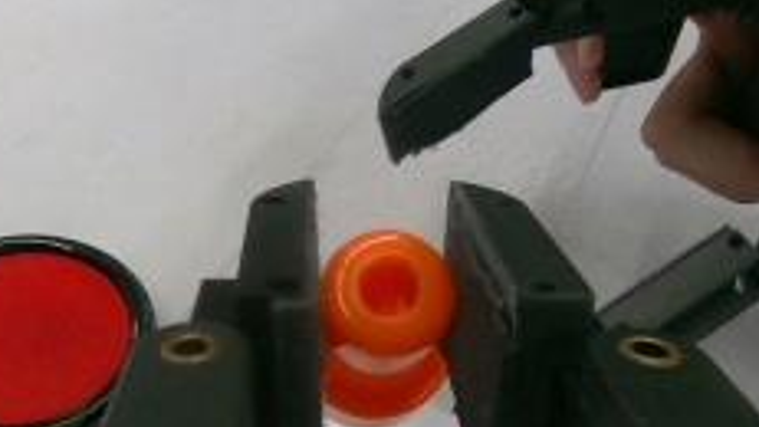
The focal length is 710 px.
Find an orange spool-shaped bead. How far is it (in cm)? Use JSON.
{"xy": [386, 277], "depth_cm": 10.7}
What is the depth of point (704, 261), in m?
0.13
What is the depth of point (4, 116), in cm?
25.0
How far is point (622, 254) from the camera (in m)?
0.27
